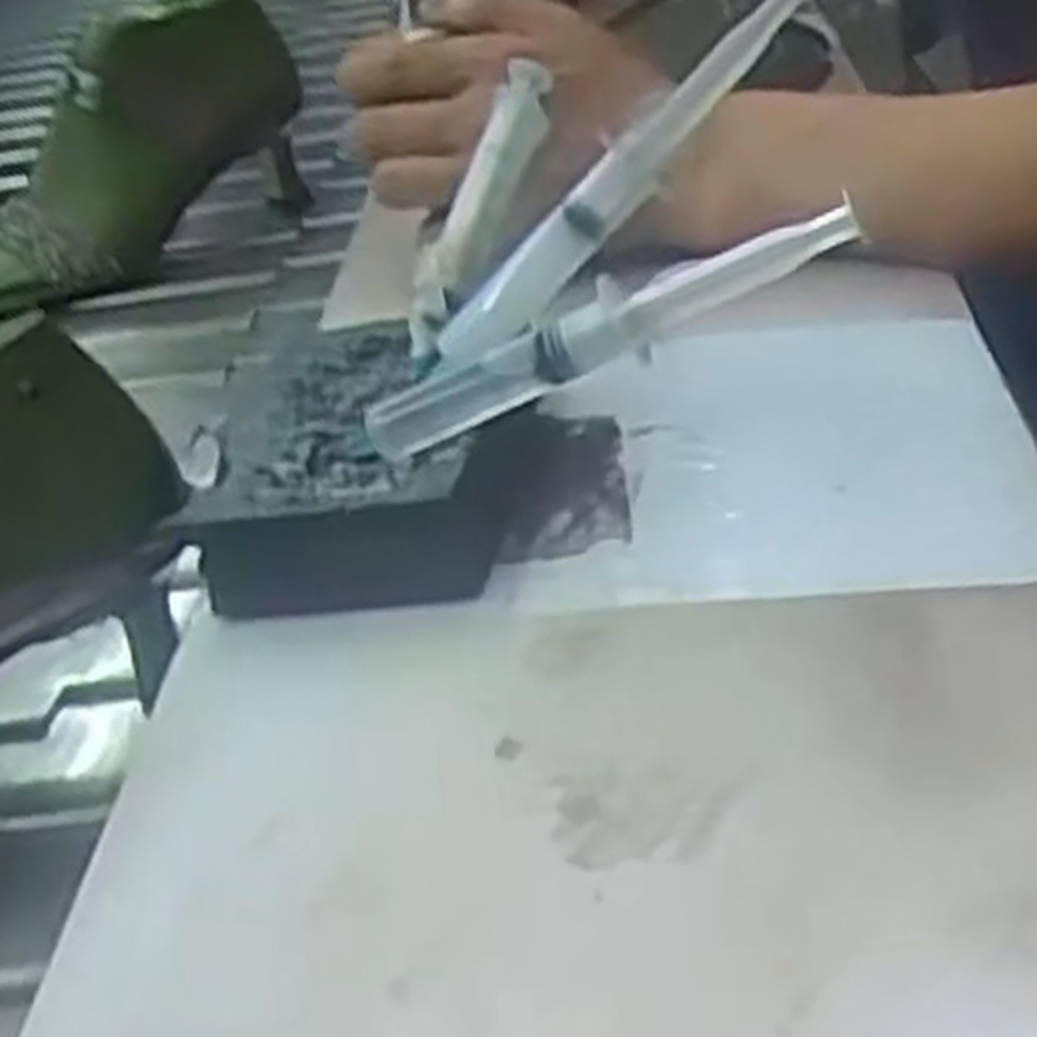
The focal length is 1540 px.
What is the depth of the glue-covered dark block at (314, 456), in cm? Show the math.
Edge pixels: (163, 525), (501, 525)
Physical size ≈ 10.2 cm
Size in the image = 501 − 163 = 338 px
Depth = focal length × physical size ÷ size in the image = 1540 × 10.2 ÷ 338 = 46.5 cm
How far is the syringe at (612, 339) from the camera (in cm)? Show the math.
Edge pixels: (368, 439), (846, 202)
Physical size ≈ 14.5 cm
Size in the image = √((846 − 368)² + (439 − 202)²) = 534 px
Depth = focal length × physical size ÷ size in the image = 1540 × 14.5 ÷ 534 = 41.8 cm
